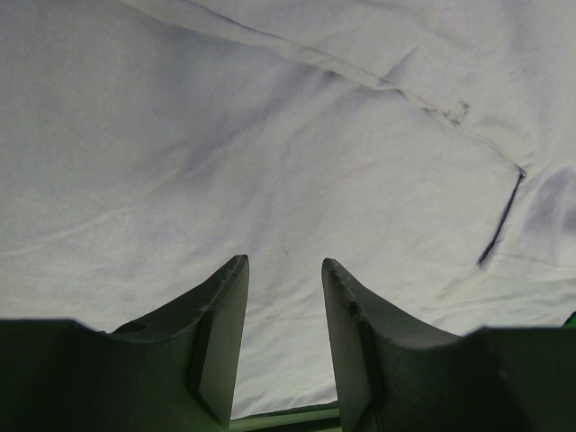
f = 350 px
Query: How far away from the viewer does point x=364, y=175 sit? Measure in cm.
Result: It's roughly 21.6 centimeters from the lens.
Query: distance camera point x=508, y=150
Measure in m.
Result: Its depth is about 0.256 meters.
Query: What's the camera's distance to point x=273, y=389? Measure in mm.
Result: 284 millimeters or so.
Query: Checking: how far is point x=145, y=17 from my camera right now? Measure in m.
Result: Point x=145, y=17 sits about 0.137 meters away.
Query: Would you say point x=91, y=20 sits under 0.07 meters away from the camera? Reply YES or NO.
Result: NO.
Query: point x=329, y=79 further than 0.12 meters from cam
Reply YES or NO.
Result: YES.
